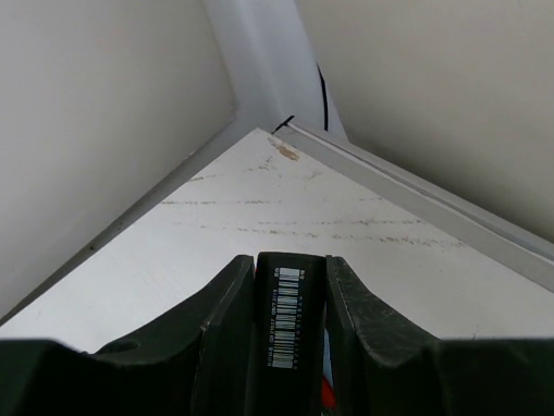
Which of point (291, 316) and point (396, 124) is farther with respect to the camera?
point (396, 124)

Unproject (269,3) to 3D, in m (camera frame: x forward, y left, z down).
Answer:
(0.524, 0.009, -0.249)

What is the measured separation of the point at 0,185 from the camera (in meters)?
0.389

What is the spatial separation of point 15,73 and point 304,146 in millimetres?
259

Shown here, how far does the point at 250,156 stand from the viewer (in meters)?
0.440

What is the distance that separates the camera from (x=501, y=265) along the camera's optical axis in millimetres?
301

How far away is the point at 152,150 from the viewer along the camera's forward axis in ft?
1.616

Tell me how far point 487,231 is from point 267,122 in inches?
14.30

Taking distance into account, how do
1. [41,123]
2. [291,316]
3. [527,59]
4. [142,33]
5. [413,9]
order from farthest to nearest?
[142,33] → [41,123] → [413,9] → [527,59] → [291,316]

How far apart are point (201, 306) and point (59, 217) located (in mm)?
399

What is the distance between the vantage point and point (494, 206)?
0.357 m

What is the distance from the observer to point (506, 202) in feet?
1.116

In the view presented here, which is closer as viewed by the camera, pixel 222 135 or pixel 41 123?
pixel 41 123

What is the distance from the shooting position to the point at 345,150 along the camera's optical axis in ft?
1.413

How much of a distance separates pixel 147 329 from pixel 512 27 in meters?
0.261

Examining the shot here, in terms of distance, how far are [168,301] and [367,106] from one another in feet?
0.882

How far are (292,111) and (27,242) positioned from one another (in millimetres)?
384

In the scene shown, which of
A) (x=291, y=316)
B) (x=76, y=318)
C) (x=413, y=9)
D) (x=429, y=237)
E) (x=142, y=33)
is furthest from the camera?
(x=142, y=33)

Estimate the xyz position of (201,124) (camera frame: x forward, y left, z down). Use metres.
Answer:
(0.529, 0.091, -0.101)

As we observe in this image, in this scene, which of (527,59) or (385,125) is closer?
(527,59)

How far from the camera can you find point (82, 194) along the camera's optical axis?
0.450 m

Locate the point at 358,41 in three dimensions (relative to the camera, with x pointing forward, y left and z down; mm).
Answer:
(376, -73, -147)

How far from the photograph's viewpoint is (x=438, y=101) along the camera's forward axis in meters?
0.337
